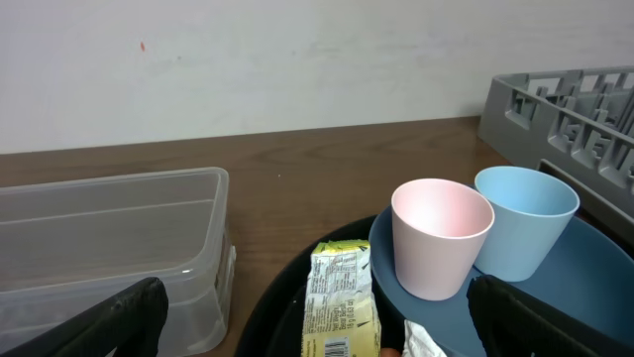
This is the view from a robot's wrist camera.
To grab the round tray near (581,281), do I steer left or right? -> right
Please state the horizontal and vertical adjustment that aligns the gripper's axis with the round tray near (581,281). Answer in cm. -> right 22.1 and down 12.2
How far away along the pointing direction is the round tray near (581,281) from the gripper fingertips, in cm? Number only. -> 13.2
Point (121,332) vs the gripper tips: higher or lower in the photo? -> lower
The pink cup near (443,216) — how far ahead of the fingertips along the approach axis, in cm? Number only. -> 17.1
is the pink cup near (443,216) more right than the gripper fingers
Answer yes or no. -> yes
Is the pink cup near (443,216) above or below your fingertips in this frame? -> above
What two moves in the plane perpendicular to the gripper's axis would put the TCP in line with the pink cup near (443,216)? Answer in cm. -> right 11.0 and down 8.3
